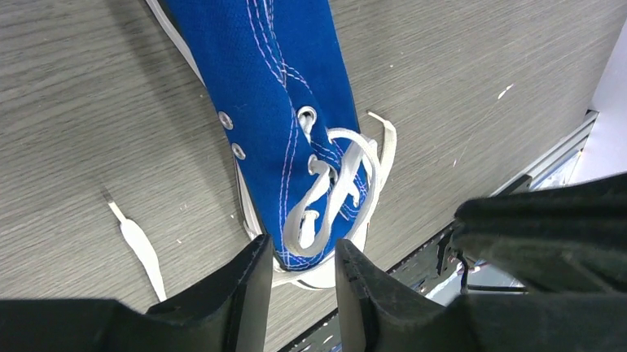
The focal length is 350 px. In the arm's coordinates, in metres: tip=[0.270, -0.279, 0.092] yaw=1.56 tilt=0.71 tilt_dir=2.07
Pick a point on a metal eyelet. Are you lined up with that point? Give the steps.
Metal eyelet: pixel (239, 154)
Where the gripper would land, going straight down: (286, 227)
Error right in the image ≈ -0.006 m
Error up in the image ≈ 0.028 m
Image right, in the arm's axes = (cos(yaw), sin(yaw)) = (cos(1.56), sin(1.56)) = (0.011, 1.000)
Image up, in the arm's axes = (-sin(yaw), cos(yaw)) = (-1.000, 0.011)
Move = error right * image right + error up * image up = -0.006 * (0.011, 1.000) + 0.028 * (-1.000, 0.011) = (-0.028, -0.006) m
Target = tip + move = (0.270, -0.279) + (-0.028, -0.006) = (0.242, -0.285) m
Distance to move = sqrt((-0.028)^2 + (-0.006)^2) = 0.029 m
Lined up (within 0.02 m)? 0.029 >= 0.02, so no
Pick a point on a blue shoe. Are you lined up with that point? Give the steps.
Blue shoe: pixel (258, 45)
Where the gripper would land, going straight down: (286, 227)
Error right in the image ≈ -0.007 m
Error up in the image ≈ 0.076 m
Image right, in the arm's axes = (cos(yaw), sin(yaw)) = (cos(1.56), sin(1.56)) = (0.011, 1.000)
Image up, in the arm's axes = (-sin(yaw), cos(yaw)) = (-1.000, 0.011)
Move = error right * image right + error up * image up = -0.007 * (0.011, 1.000) + 0.076 * (-1.000, 0.011) = (-0.076, -0.006) m
Target = tip + move = (0.270, -0.279) + (-0.076, -0.006) = (0.194, -0.285) m
Distance to move = sqrt((-0.076)^2 + (-0.006)^2) = 0.076 m
Lined up (within 0.02 m)? 0.076 >= 0.02, so no
